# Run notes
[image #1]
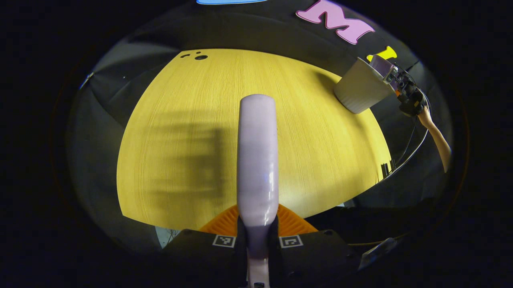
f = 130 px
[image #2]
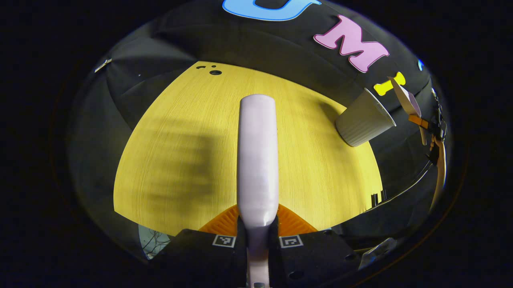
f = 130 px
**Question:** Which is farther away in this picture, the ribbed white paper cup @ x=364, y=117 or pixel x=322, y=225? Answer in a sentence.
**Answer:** Of the ribbed white paper cup @ x=364, y=117 and pixel x=322, y=225, the camera is farther from the ribbed white paper cup @ x=364, y=117.

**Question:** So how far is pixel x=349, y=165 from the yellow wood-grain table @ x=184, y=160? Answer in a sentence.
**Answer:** The vector from pixel x=349, y=165 to the yellow wood-grain table @ x=184, y=160 has a length of 56.2 centimetres.

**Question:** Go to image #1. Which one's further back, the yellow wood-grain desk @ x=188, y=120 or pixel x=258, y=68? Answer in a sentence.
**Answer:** Looking at the yellow wood-grain desk @ x=188, y=120 and pixel x=258, y=68, the one further back is pixel x=258, y=68.

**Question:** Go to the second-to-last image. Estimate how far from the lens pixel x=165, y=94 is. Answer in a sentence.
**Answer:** The image puts pixel x=165, y=94 at a depth of 26.4 centimetres.

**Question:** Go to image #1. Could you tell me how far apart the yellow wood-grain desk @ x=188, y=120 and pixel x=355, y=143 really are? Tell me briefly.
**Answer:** Straight-line distance, the yellow wood-grain desk @ x=188, y=120 to pixel x=355, y=143: 53.3 centimetres.

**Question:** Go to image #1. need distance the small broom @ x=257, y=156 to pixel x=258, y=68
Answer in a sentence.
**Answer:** The estimated distance from pixel x=258, y=68 to the small broom @ x=257, y=156 is 42.1 centimetres.

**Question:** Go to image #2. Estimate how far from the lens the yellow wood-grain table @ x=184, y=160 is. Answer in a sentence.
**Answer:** As far as I can tell, the yellow wood-grain table @ x=184, y=160 is 25.1 centimetres from the camera.

